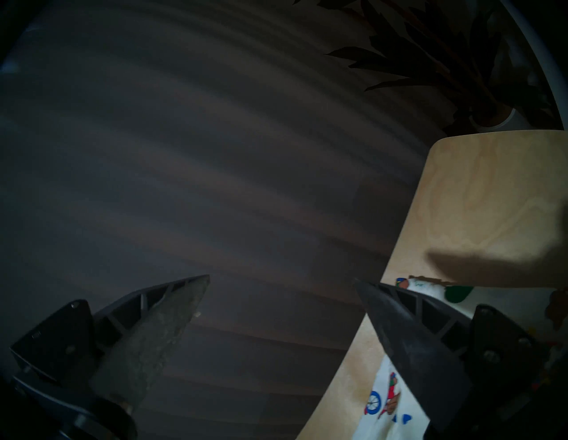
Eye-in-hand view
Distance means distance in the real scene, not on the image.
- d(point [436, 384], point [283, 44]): 88.5 cm
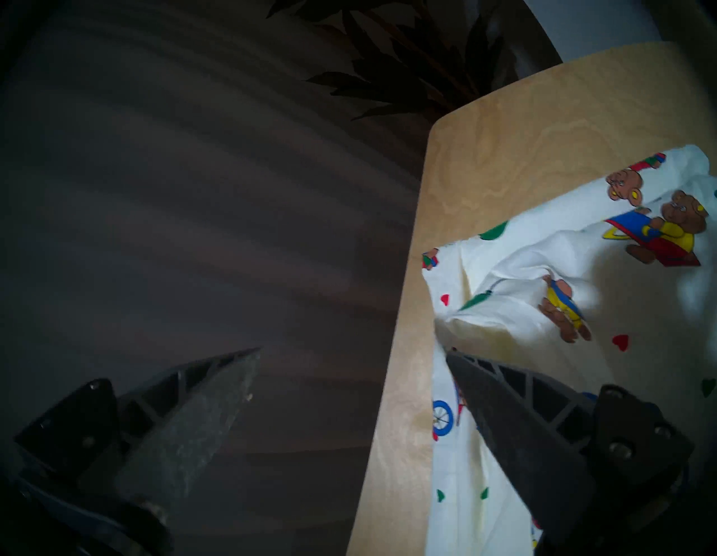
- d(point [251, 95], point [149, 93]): 26.1 cm
